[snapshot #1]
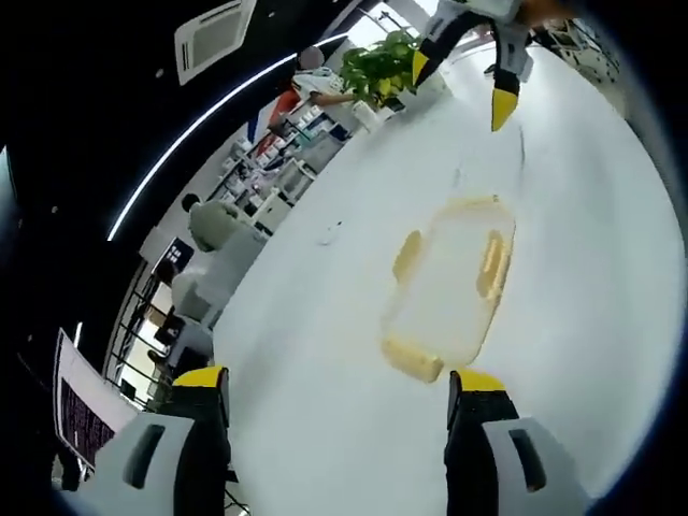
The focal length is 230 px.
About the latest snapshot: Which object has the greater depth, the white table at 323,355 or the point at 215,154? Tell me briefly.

Looks like the point at 215,154.

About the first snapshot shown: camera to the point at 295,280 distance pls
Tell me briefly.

That's 0.497m.

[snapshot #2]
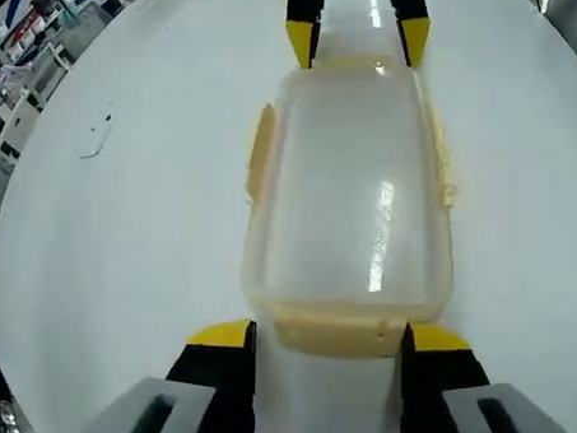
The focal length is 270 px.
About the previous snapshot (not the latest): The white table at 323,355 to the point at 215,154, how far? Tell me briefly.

roughly 6.139m

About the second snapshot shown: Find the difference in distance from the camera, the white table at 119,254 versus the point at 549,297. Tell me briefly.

Just about 0.097m.

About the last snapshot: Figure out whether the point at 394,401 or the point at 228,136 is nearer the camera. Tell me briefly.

The closer one is the point at 394,401.

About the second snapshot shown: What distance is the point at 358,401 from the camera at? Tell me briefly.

Somewhere near 0.112m.

